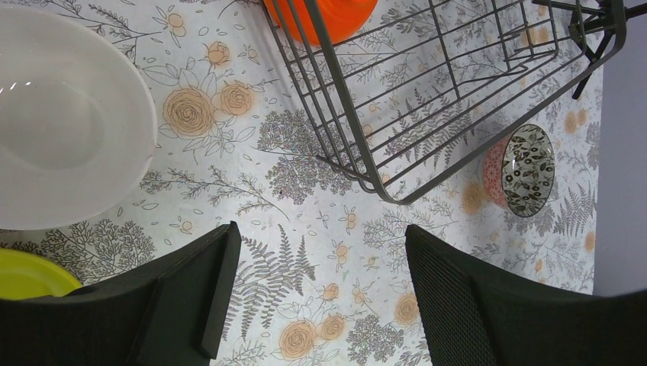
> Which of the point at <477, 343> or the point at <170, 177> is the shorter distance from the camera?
The point at <477, 343>
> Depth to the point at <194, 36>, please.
265 millimetres
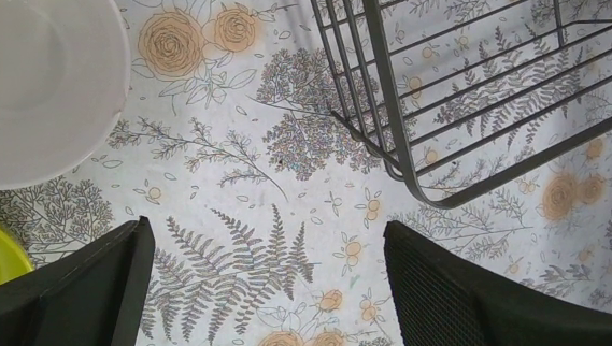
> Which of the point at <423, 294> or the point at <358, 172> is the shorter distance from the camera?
The point at <423, 294>
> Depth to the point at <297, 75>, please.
311 millimetres
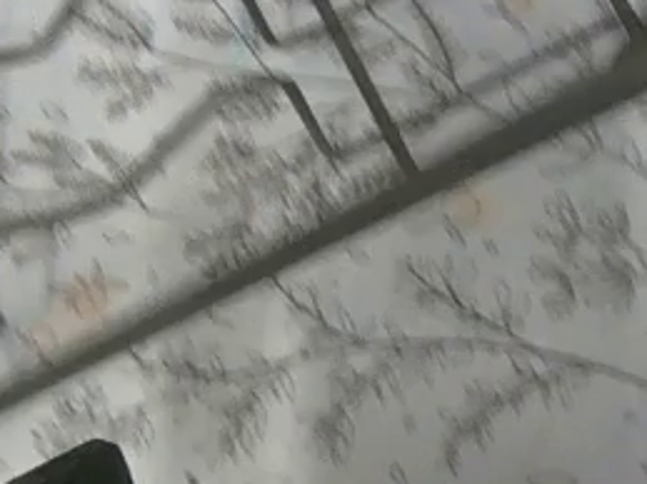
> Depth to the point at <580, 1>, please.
273 millimetres
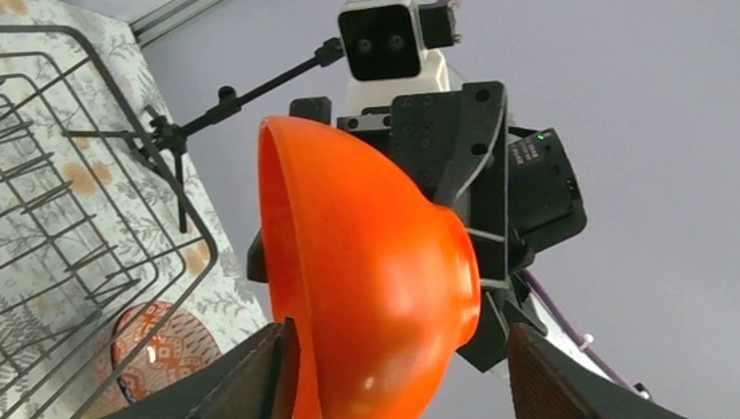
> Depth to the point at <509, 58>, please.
824 millimetres
